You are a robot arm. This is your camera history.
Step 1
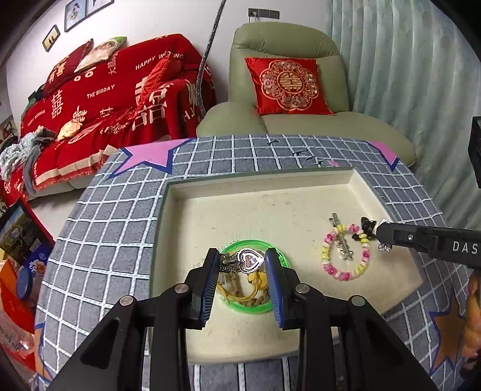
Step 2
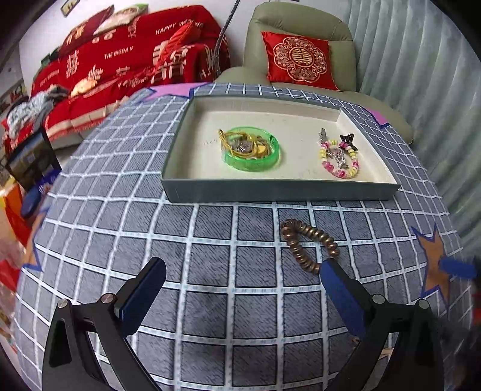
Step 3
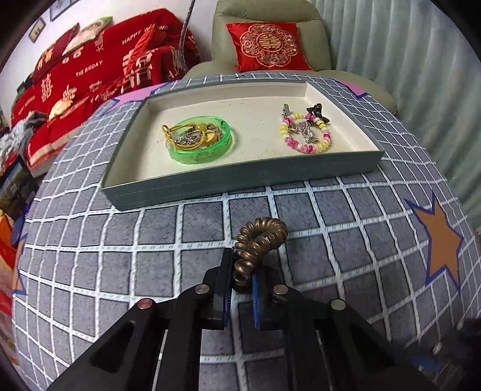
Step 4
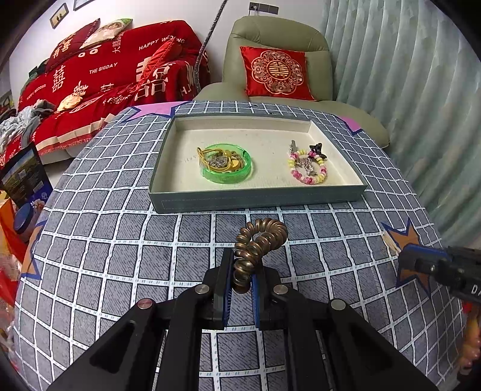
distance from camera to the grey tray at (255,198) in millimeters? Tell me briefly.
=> About 209 millimetres.
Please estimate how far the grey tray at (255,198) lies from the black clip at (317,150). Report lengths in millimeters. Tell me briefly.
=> Estimated: 172 millimetres.
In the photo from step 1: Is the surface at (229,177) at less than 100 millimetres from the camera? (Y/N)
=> N
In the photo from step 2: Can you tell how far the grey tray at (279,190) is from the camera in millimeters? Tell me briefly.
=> About 175 millimetres.
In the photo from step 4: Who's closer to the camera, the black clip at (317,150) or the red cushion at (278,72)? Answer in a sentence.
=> That's the black clip.
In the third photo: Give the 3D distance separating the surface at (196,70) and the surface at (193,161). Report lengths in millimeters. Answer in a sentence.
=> They're about 662 millimetres apart.
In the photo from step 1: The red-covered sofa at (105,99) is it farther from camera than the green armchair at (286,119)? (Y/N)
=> Y
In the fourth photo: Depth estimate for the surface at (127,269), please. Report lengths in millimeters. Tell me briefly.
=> About 157 millimetres.
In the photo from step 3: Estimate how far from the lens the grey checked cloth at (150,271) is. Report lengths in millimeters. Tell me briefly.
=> Close to 124 millimetres.
